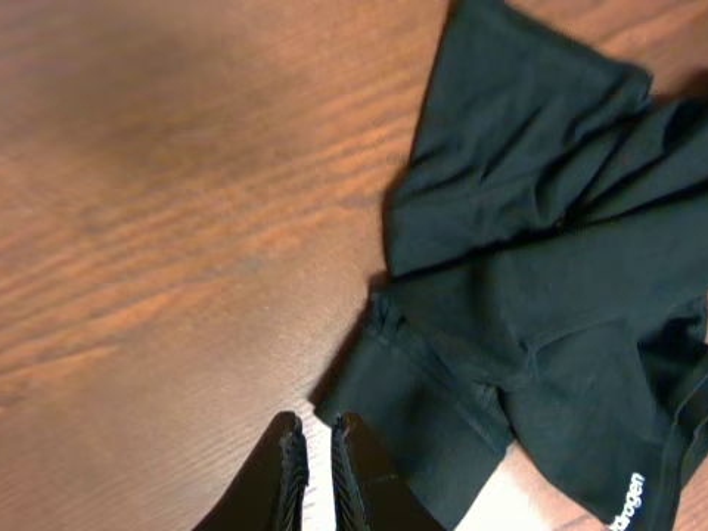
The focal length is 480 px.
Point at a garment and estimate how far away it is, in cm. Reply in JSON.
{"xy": [589, 199], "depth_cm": 32.3}
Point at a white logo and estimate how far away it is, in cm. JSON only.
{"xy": [629, 511], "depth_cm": 30.9}
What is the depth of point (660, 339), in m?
0.326
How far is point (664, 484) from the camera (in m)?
0.315
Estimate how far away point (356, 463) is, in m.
0.073
